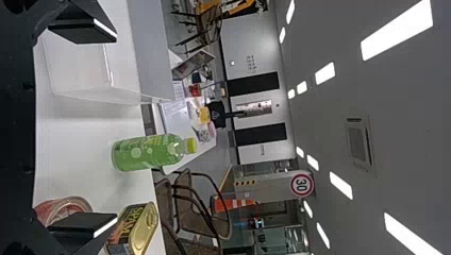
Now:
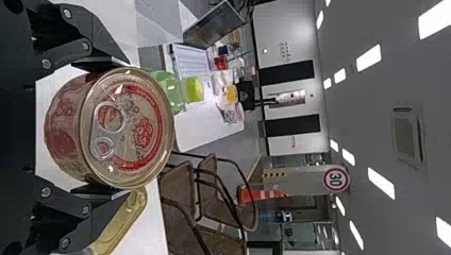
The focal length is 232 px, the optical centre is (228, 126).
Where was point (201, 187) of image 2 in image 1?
[178, 202]
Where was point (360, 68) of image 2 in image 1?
[318, 81]
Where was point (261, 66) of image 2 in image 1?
[229, 77]
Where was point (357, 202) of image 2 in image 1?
[322, 204]
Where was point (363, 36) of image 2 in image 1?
[319, 53]
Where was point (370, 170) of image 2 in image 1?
[332, 174]
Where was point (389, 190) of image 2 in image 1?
[348, 192]
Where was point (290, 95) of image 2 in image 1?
[258, 105]
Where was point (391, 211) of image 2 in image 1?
[350, 211]
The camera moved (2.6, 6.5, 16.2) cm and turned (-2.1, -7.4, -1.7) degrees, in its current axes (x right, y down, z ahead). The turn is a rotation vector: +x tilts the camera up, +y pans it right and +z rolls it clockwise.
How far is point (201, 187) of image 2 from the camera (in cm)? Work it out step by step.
In image 1: (178, 202)
Lens distortion: small
Without the rotation = (178, 202) rotated by (2.1, 7.4, 1.7) degrees = (207, 190)
Parallax in x = 207 - 201 = 6 px, too small to triangulate
Depth by eye ≈ 156.5 cm
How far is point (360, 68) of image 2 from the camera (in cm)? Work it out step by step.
In image 1: (318, 81)
Lens distortion: small
Without the rotation = (318, 81) rotated by (2.1, 7.4, 1.7) degrees = (357, 72)
Parallax in y = 72 - 68 = 4 px, too small to triangulate
Depth by eye ≈ 457.7 cm
